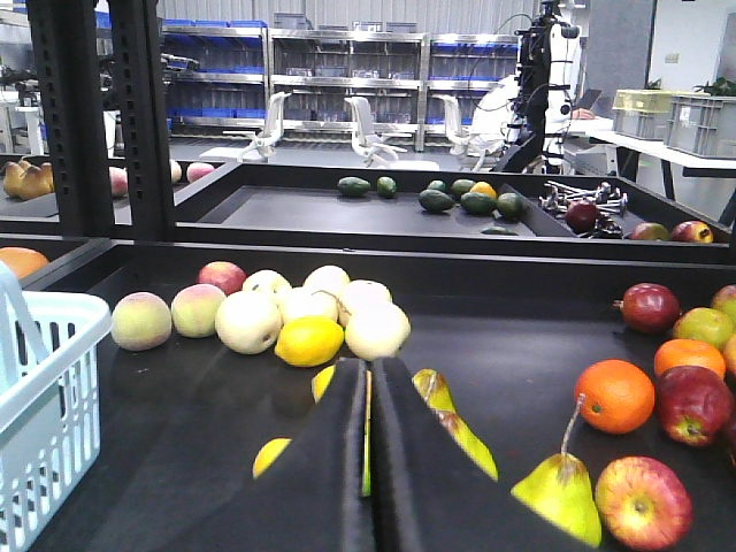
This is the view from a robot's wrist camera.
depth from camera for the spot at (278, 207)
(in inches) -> 60.2 inches
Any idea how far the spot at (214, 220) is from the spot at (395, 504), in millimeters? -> 1357 millimeters
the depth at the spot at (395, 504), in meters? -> 0.071 meters
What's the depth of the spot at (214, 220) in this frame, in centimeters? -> 137.3 centimeters
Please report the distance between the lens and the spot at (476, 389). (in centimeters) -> 69.1 centimeters
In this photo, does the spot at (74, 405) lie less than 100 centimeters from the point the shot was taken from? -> yes
